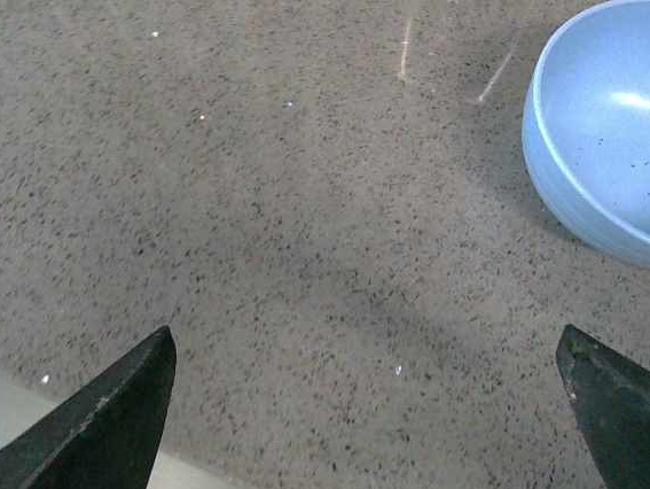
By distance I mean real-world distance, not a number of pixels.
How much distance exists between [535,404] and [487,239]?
79 millimetres

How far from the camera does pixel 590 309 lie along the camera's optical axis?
0.217 m

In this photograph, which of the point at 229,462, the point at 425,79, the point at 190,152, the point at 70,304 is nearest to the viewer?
the point at 229,462

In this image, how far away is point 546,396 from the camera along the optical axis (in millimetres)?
202

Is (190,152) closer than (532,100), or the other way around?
(532,100)

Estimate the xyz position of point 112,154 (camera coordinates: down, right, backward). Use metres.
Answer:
(-0.048, -0.114, -0.244)

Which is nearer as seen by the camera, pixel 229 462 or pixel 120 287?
pixel 229 462

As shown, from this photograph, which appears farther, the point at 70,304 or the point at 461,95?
the point at 461,95

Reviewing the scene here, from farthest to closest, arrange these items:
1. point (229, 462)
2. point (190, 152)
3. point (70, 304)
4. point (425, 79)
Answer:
point (425, 79)
point (190, 152)
point (70, 304)
point (229, 462)

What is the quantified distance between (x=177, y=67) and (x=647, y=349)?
0.286m

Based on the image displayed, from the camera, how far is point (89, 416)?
7.0 centimetres

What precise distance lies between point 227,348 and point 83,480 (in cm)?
14.1

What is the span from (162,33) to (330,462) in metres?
0.257

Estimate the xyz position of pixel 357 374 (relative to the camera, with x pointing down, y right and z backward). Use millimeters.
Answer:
(58, 14, -204)

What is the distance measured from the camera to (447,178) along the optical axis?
243 millimetres

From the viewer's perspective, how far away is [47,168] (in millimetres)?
240

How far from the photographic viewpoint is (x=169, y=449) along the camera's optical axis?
0.625ft

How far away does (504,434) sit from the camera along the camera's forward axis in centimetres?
19.5

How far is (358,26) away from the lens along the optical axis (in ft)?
0.926

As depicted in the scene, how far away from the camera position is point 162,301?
214mm

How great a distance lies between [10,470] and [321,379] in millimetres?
151

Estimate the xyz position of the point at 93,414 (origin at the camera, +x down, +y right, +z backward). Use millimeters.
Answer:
(27, -36, -70)

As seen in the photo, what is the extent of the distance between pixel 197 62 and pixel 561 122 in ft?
0.689
